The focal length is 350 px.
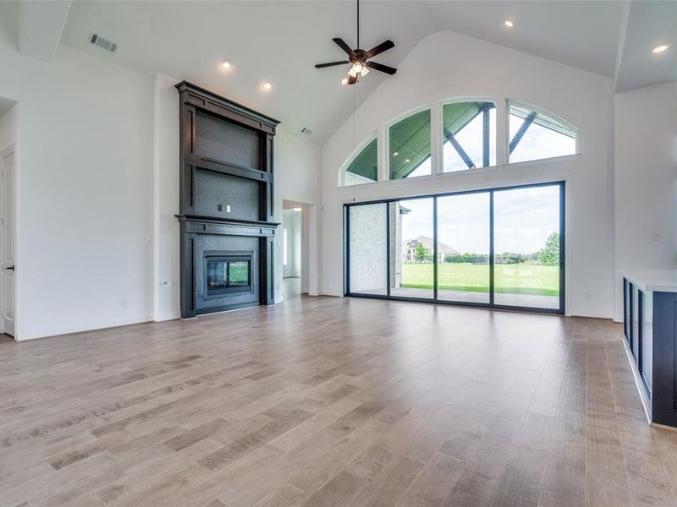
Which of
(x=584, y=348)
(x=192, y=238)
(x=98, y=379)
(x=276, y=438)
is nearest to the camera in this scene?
(x=276, y=438)

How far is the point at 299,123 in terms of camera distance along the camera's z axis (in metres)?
8.19

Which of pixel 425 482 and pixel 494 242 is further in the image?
pixel 494 242

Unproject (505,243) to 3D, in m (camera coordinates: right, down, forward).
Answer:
(3.16, -0.18, 6.69)

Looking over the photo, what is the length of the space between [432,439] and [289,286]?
10.1m

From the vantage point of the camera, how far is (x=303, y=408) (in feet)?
8.10

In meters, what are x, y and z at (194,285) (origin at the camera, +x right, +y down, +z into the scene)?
(-2.47, 0.54, 6.00)

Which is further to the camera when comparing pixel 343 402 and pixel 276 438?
pixel 343 402

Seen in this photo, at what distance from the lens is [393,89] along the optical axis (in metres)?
7.98

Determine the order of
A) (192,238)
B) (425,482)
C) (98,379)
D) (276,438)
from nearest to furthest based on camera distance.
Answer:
(425,482) → (276,438) → (98,379) → (192,238)

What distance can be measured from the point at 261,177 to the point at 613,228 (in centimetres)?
628

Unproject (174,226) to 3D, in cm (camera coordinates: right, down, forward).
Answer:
(-277, -46, 591)

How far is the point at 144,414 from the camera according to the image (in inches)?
93.7

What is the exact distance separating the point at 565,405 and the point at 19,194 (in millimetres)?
6250

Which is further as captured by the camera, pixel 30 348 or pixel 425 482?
pixel 30 348

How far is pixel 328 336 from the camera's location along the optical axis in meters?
4.64

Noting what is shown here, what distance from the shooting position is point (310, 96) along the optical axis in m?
7.57

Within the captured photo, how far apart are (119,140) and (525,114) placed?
6.97m

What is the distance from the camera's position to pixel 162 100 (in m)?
5.76

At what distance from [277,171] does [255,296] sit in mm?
2821

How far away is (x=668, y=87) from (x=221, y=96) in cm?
700

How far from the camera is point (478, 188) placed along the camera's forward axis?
274 inches

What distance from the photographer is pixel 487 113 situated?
272 inches
